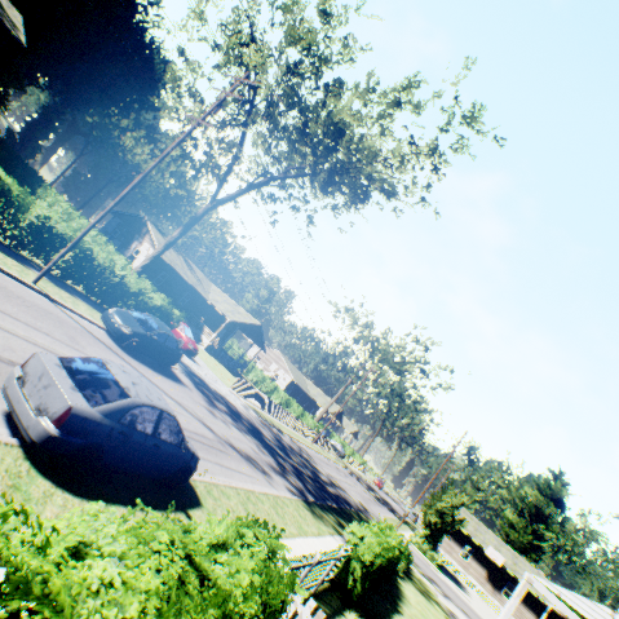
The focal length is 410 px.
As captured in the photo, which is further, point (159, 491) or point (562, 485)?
point (562, 485)

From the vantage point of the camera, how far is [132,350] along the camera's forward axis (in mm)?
17951

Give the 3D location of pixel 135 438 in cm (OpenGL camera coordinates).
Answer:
(-324, -234, -762)

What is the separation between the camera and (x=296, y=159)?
31.0m

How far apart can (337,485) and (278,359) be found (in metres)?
39.3

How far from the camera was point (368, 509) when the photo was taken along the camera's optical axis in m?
39.6

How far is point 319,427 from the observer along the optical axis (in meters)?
56.7

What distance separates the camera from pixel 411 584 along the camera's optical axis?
80.7 ft

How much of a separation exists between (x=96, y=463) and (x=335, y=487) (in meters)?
29.6

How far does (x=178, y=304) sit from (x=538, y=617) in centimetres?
5122

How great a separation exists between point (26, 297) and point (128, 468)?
826cm

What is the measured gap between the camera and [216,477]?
13.2 meters

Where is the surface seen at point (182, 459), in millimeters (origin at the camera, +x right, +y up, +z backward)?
(-2819, -3235, -9218)

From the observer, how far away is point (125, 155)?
227 feet

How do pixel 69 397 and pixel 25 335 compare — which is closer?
pixel 69 397

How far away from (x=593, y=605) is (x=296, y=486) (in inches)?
474

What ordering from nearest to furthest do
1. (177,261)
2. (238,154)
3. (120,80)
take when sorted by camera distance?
(238,154)
(177,261)
(120,80)

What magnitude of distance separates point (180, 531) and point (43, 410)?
369 centimetres

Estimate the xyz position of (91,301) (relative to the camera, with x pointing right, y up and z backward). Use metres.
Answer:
(-10.86, 0.43, -19.63)

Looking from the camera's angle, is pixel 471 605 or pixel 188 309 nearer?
pixel 471 605

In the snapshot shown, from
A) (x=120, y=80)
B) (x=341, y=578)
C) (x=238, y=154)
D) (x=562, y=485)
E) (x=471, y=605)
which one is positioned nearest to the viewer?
(x=341, y=578)

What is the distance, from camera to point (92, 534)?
3.22 meters

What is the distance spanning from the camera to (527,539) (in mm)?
62244
